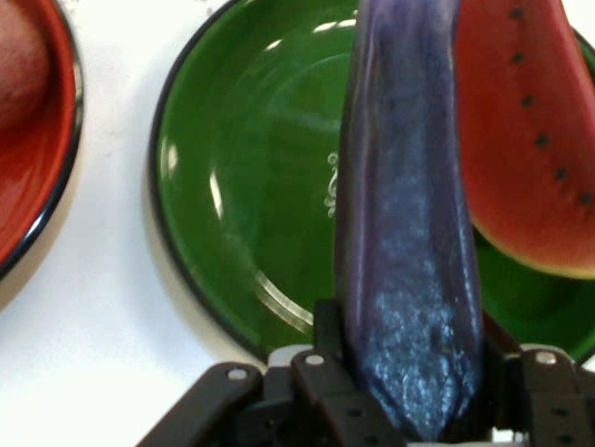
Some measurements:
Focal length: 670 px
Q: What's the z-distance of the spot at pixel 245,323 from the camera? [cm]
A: Estimated at 28.1 cm.
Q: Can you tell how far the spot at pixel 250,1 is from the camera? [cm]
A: It's 31.4 cm away.
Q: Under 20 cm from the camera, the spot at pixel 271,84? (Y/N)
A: N
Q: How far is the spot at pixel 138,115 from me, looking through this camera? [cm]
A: That's 32.4 cm.
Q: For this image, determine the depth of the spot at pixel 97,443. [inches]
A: Maybe 10.8 in.
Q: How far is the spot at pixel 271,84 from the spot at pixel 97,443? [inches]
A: Approximately 7.2 in.
